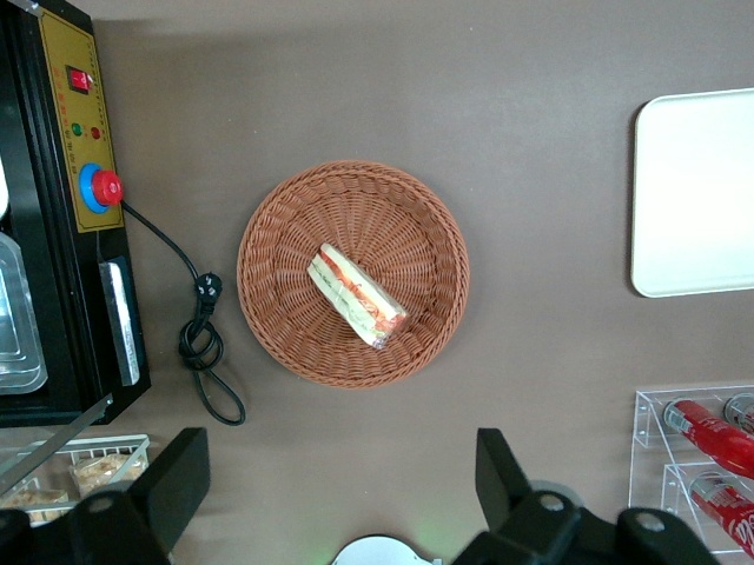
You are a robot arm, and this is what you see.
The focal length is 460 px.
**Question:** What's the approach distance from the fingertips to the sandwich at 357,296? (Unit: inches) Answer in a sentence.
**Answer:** Counting only the direction the gripper points, the sandwich at 357,296 is ahead of the jaw tips by 14.9in.

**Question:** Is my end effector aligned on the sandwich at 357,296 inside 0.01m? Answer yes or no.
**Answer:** no

